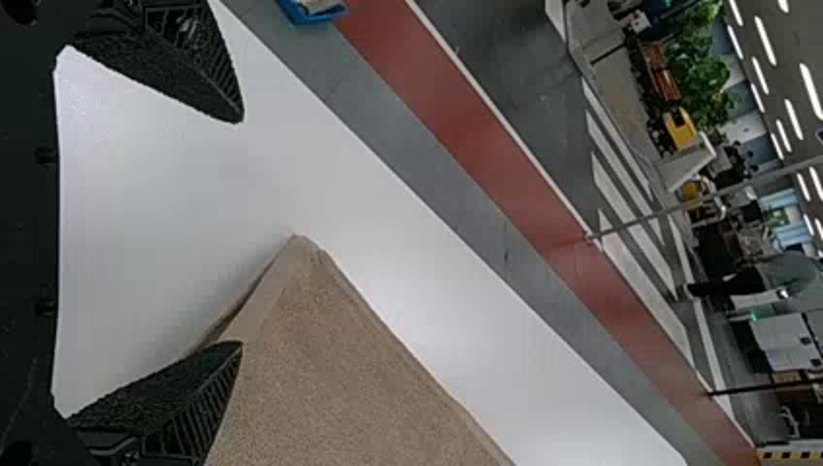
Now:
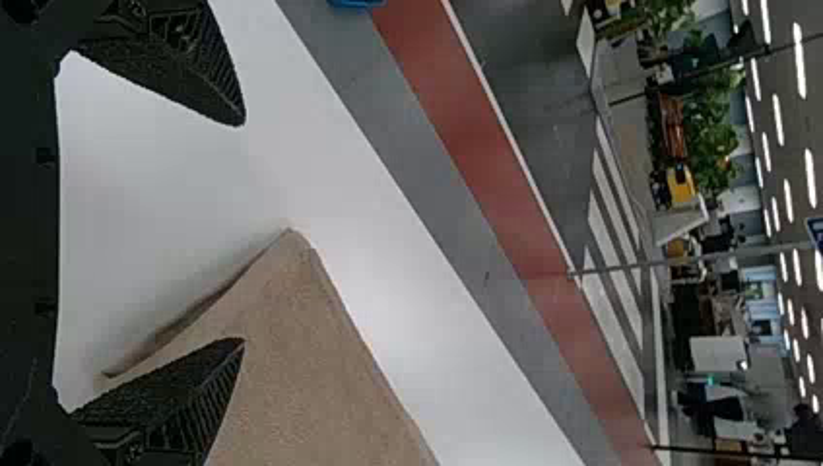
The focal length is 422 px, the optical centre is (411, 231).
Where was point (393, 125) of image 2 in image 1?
[381, 128]
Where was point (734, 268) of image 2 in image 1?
[753, 199]
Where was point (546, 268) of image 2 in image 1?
[563, 237]
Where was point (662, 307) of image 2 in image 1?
[688, 253]
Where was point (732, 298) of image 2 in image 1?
[758, 229]
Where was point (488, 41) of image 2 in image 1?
[457, 27]
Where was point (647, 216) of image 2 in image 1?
[653, 165]
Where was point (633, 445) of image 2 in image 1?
[690, 396]
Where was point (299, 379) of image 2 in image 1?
[337, 384]
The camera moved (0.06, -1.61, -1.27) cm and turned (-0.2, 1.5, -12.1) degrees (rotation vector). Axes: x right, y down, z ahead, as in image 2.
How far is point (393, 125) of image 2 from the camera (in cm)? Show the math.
In image 1: (381, 128)
Lens distortion: small
Corrected for the turn = (381, 128) rotated by (0.2, -1.5, 12.1) degrees = (392, 121)
Disparity in y = 121 - 125 = -4 px, too small to triangulate
Depth by eye ≈ 189.2 cm
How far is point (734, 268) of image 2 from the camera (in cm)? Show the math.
In image 1: (753, 199)
Lens distortion: small
Corrected for the turn = (753, 199) rotated by (0.2, -1.5, 12.1) degrees = (734, 268)
Disparity in x = 734 - 734 = 0 px, too small to triangulate
Depth by eye ≈ 765.2 cm
